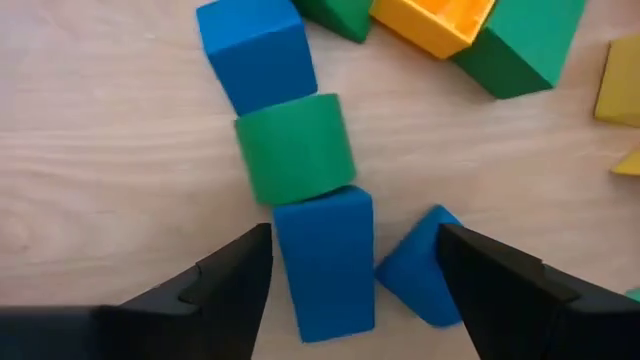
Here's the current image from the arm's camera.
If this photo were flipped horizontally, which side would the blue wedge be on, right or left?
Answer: left
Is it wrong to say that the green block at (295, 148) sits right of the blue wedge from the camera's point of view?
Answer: yes
